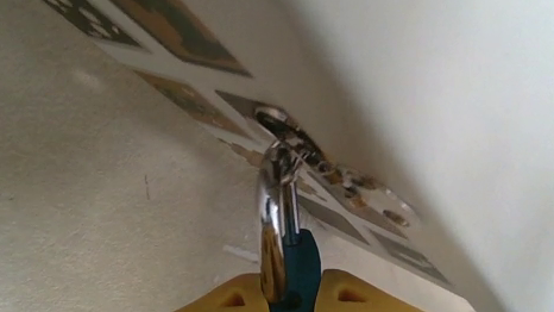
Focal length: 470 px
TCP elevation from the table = 5.5 centimeters
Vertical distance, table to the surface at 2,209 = 0.0 centimeters
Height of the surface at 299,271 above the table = 6.1 centimeters
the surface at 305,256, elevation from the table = 6.0 centimeters
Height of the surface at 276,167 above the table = 5.2 centimeters
